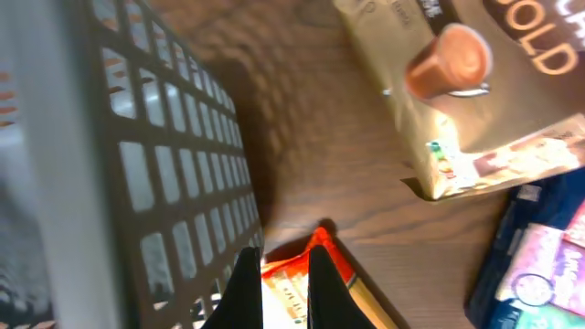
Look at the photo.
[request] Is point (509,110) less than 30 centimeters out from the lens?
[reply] Yes
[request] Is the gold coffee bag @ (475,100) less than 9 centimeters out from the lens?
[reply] No
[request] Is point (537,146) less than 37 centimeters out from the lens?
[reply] Yes
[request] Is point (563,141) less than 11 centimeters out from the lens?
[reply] No
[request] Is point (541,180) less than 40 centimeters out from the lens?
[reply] Yes
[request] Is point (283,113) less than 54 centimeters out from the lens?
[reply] Yes
